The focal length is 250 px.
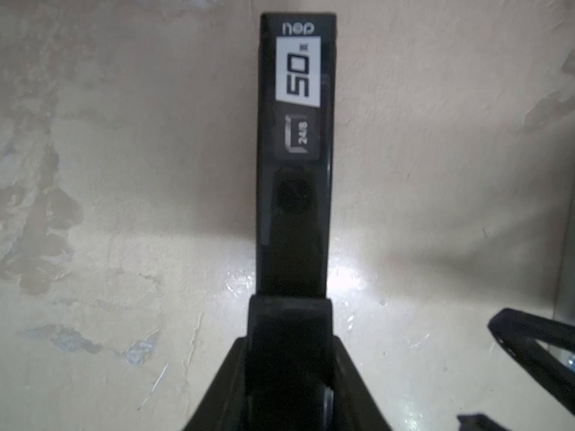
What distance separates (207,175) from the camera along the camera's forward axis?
120mm

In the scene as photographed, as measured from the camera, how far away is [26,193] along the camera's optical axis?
0.382ft

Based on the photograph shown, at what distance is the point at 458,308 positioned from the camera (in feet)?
0.509

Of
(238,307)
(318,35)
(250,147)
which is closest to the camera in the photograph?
(318,35)

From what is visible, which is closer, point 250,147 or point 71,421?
point 250,147

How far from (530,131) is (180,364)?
0.224 metres

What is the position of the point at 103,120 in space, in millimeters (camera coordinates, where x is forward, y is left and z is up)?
(110, 81, 39)

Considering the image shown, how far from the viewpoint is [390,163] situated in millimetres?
125

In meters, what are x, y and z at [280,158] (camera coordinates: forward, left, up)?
(0.075, 0.002, 0.016)

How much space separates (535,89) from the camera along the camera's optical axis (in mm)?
120

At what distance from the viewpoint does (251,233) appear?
0.130 m

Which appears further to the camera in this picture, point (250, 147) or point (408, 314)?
point (408, 314)

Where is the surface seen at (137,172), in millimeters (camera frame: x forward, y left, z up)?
(117, 71, 19)

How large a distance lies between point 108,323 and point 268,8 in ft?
0.552

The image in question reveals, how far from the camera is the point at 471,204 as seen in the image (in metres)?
0.135

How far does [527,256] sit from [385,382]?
0.112 metres

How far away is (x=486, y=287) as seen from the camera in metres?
0.152

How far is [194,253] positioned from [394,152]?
112mm

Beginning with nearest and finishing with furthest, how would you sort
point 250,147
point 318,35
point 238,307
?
point 318,35 < point 250,147 < point 238,307

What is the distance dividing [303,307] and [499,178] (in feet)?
0.422

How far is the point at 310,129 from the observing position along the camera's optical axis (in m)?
0.074
